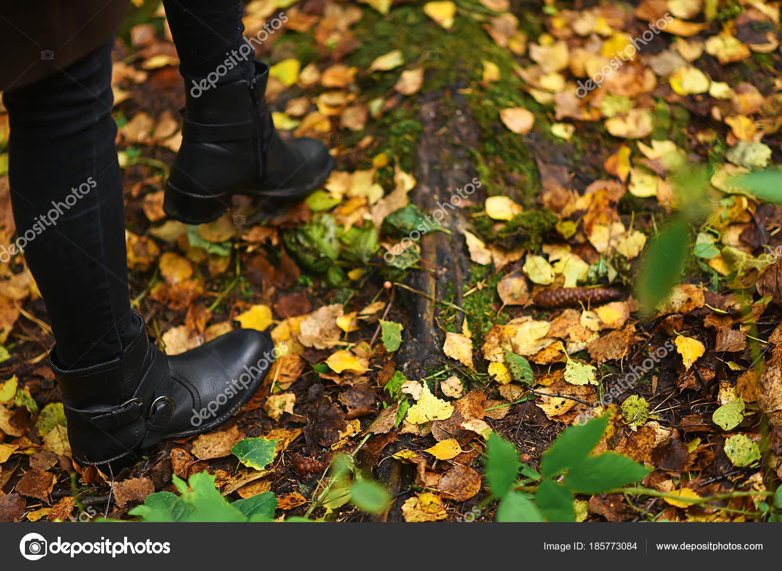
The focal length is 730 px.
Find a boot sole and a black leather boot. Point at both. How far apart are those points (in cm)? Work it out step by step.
Boot sole: at (202, 428), depth ≈ 92.1 cm
Black leather boot: at (159, 393), depth ≈ 88.0 cm
Gap across the image ≈ 6.4 cm
Depth gap = 92.1 − 88.0 = 4.1 cm
Total distance = √(gap across the image² + depth gap²) = √(6.4² + 4.1²) = 7.6 cm
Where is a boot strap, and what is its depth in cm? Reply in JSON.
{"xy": [112, 414], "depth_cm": 82.7}
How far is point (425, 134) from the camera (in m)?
1.150
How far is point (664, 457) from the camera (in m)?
0.792
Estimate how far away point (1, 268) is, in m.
1.182
